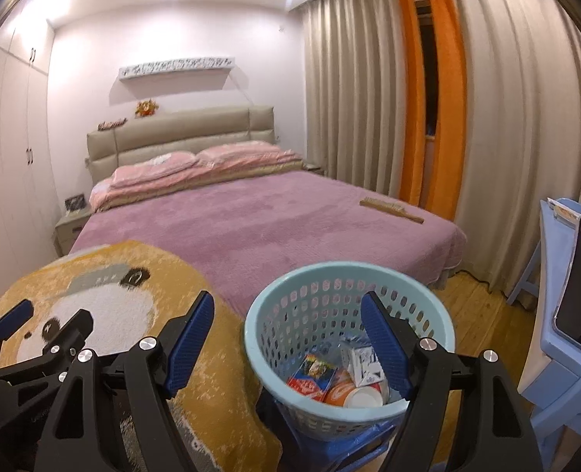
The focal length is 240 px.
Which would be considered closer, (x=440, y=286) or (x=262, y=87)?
(x=440, y=286)

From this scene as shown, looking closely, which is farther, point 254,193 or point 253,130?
point 253,130

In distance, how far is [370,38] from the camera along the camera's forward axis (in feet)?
4.741

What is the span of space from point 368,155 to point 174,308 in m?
2.037

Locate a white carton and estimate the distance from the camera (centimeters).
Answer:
[362,363], 26.0 centimeters

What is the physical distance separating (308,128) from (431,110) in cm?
156.1

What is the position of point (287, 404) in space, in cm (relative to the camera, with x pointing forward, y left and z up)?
(18.1, 0.3, -15.5)

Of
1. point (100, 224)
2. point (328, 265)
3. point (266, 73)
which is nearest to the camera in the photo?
point (328, 265)

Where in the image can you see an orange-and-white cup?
(352, 396)

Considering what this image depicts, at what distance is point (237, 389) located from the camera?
0.186m

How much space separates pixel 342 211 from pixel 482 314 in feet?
3.611

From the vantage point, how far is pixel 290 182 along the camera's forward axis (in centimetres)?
162.1

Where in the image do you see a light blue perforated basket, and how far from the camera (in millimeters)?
(348, 279), 391 millimeters

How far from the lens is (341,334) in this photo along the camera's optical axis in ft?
1.418

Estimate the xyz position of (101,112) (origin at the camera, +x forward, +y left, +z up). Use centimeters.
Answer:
(149.0, 178.1, 116.8)

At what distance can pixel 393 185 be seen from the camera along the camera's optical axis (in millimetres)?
1795

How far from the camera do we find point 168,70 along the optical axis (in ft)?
5.348

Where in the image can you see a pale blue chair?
(554, 287)

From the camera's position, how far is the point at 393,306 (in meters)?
0.360

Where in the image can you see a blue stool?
(340, 446)

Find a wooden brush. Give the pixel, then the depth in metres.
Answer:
[391,211], 1.076 metres

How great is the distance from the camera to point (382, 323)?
0.091m

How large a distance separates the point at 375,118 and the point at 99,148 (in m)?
2.432
